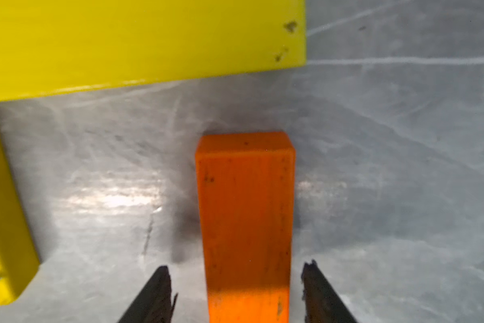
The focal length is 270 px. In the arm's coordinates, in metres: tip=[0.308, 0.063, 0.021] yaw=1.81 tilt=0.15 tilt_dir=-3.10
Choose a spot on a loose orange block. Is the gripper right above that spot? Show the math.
Loose orange block: pixel (245, 217)
Where the gripper would land: (240, 282)
Gap right in the image ≈ 0.001 m
Gap up in the image ≈ 0.029 m
Image right, in the arm's axes = (cos(yaw), sin(yaw)) = (cos(1.81), sin(1.81)) = (-0.237, 0.972)
Image up, in the arm's axes = (-sin(yaw), cos(yaw)) = (-0.972, -0.237)
Move = gap right · image right + gap up · image up = 0.001 · (-0.237, 0.972) + 0.029 · (-0.972, -0.237) = (-0.028, -0.006) m
Target = tip + move = (0.308, 0.063) + (-0.028, -0.006) = (0.280, 0.057) m
Distance to move = √((-0.028)² + (-0.006)²) = 0.029 m
Lined up (within 0.02 m)? 0.029 ≥ 0.02, so no
